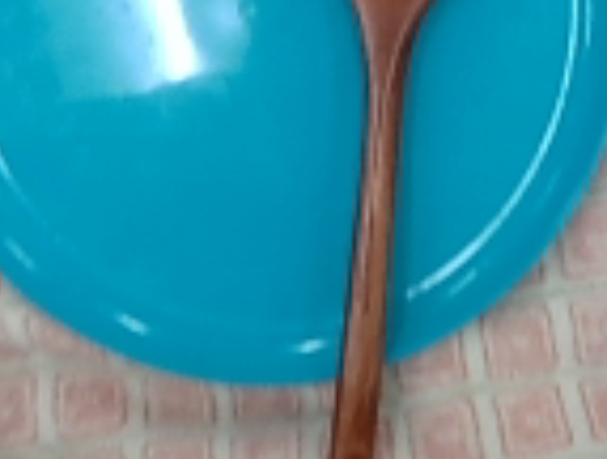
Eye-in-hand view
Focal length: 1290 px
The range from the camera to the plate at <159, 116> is 0.323 m.
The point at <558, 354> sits 0.312 m from the camera.
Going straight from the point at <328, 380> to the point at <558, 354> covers 0.057 m.
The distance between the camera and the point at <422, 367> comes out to 0.315 m.
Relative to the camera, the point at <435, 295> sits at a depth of 0.310 m.
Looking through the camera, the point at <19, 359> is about 0.335 m away.
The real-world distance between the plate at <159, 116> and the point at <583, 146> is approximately 0.103 m.
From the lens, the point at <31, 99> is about 0.327 m away.
